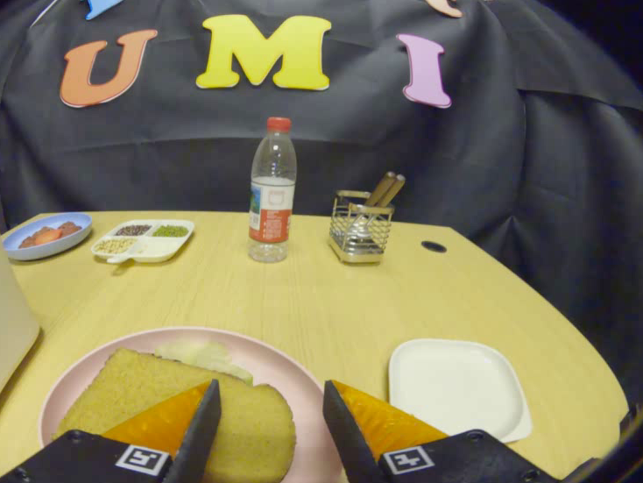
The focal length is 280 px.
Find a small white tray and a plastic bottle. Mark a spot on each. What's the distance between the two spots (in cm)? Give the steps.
Small white tray: at (155, 247), depth ≈ 41.1 cm
Plastic bottle: at (276, 158), depth ≈ 35.0 cm
Gap across the image ≈ 23.1 cm
Depth gap = 41.1 - 35.0 = 6.1 cm
Straight-line distance = √(gap across the image² + depth gap²) = √(23.1² + 6.1²) = 23.9 cm
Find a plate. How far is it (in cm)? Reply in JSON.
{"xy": [455, 383], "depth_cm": 21.3}
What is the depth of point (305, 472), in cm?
12.3
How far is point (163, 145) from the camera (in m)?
0.632
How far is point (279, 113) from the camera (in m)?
0.632
